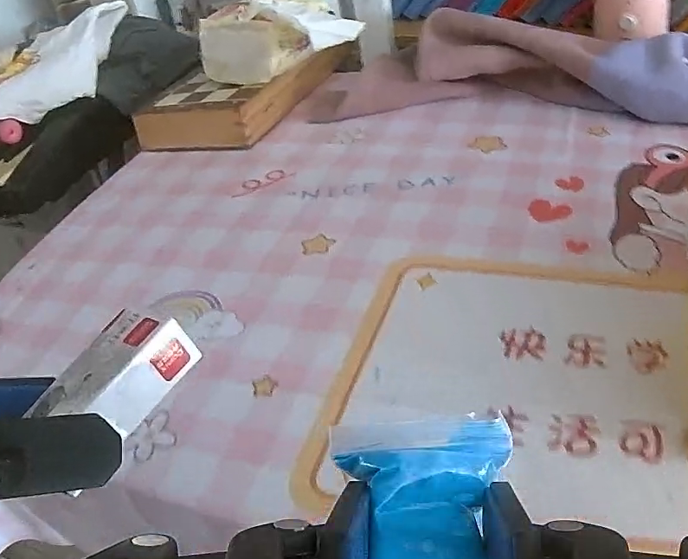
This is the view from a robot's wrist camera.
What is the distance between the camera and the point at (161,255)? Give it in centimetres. The camera is 52.3 centimetres from the point at (161,255).
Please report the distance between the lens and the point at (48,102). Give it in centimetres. Around 78.6 centimetres.
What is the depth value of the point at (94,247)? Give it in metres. Maybe 0.559 metres.
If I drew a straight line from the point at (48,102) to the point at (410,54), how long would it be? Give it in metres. 0.479 metres
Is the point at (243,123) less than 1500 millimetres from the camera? yes
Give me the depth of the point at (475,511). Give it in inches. Depth: 5.2 inches.
